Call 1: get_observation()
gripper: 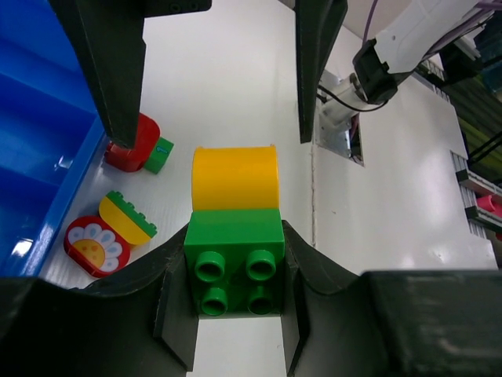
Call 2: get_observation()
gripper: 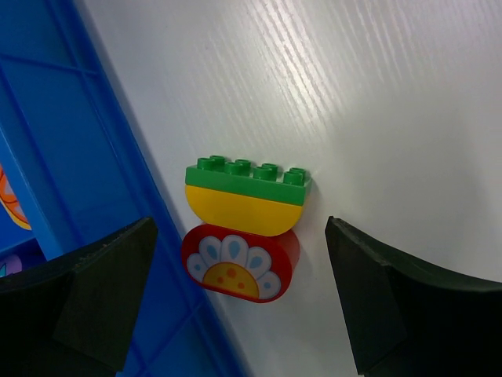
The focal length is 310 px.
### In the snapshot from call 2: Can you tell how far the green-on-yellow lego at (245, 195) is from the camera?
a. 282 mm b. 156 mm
b

